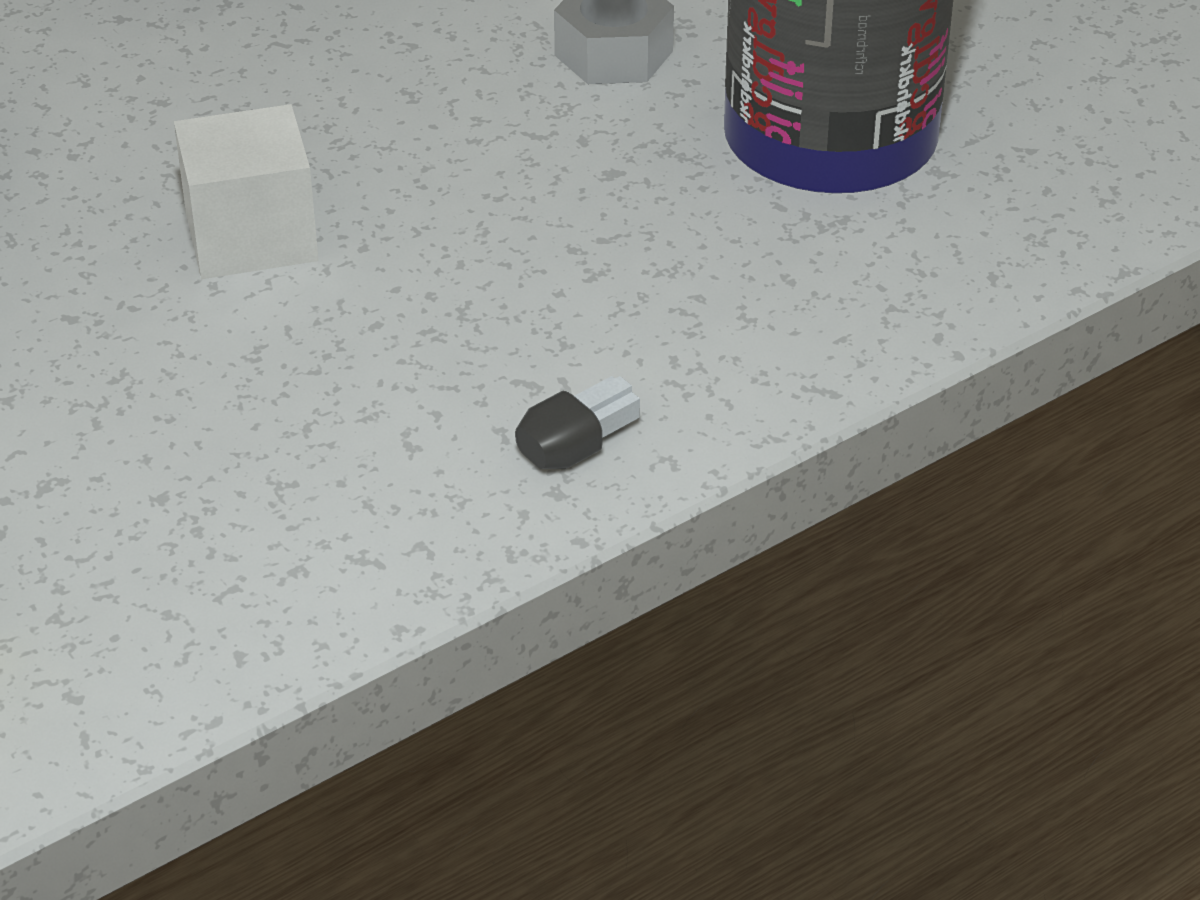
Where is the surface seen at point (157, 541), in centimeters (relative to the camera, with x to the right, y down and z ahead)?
(-11.1, 2.3, 66.7)

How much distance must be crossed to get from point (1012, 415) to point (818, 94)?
0.348ft

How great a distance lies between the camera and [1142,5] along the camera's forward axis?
2.779 feet

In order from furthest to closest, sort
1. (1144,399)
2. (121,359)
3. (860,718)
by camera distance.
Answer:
(1144,399) > (860,718) > (121,359)

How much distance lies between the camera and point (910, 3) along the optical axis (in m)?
0.73

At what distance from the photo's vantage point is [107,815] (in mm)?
605

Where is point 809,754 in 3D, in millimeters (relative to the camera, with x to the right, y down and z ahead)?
(139, 202, 1761)

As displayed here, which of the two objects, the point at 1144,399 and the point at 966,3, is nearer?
the point at 966,3

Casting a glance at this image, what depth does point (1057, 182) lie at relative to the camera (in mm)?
778

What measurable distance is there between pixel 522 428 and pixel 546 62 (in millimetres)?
182

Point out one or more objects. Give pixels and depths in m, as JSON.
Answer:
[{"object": "plug", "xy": [575, 423], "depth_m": 0.680}]

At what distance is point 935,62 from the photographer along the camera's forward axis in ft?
2.49

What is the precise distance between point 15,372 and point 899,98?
259mm

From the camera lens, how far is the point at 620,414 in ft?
2.27

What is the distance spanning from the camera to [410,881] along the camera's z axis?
66.27 inches

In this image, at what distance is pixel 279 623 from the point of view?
646 millimetres

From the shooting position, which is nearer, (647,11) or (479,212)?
(479,212)

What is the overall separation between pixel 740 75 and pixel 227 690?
9.86 inches
